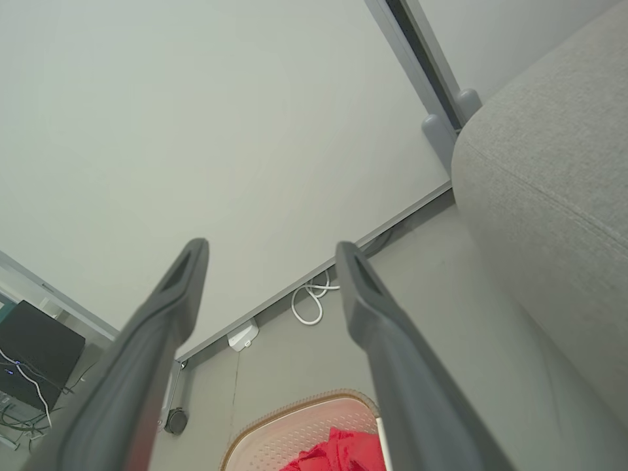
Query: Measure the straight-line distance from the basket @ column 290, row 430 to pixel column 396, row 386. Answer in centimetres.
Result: 54.8 cm
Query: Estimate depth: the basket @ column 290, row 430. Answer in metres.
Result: 0.525 m
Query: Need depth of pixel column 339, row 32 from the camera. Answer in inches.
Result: 22.5 in
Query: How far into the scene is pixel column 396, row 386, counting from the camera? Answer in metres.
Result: 0.065 m
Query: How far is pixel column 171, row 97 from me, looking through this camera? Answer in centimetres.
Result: 57.5 cm
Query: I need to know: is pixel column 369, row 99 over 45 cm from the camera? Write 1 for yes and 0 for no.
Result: 1
